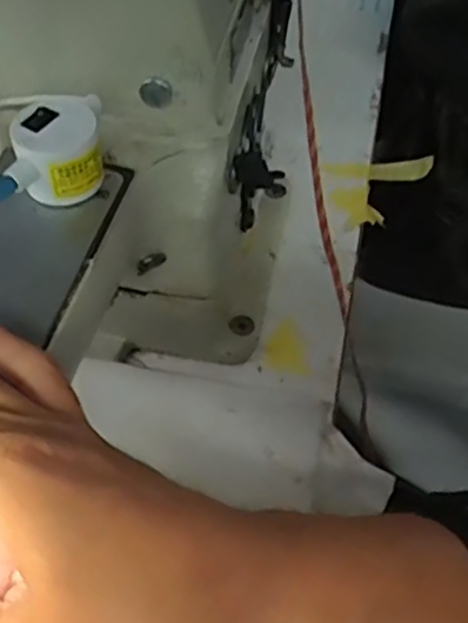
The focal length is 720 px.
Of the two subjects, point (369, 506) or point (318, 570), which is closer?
point (318, 570)

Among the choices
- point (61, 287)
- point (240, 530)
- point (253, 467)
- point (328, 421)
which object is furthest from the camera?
point (328, 421)

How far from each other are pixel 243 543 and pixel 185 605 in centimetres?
2.4

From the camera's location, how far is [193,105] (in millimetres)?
325

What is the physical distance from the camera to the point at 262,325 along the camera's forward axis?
46.9 centimetres

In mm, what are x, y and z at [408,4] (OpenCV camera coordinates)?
(144, -255, 613)

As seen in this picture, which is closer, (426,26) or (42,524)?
(42,524)

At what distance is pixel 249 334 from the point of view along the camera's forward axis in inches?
18.11

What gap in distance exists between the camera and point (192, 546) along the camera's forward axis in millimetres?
192

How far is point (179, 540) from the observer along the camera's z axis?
192mm

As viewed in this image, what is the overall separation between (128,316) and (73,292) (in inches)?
6.03

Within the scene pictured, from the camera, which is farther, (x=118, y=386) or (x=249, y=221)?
(x=249, y=221)

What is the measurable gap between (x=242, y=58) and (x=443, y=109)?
260mm

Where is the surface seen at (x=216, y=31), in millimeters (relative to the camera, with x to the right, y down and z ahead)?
(-8, -122, 315)

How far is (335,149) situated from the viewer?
0.574m

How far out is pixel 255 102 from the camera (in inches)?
15.35

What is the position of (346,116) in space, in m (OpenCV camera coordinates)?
(0.089, -0.155, 0.586)

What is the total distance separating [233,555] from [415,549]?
7.3 cm

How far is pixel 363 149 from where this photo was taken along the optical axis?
0.570 meters

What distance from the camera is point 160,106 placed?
329 millimetres

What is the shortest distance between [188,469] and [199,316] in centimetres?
9.4

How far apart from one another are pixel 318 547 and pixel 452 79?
0.481m

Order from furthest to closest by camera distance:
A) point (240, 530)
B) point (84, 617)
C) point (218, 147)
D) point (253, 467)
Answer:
point (253, 467) → point (218, 147) → point (240, 530) → point (84, 617)
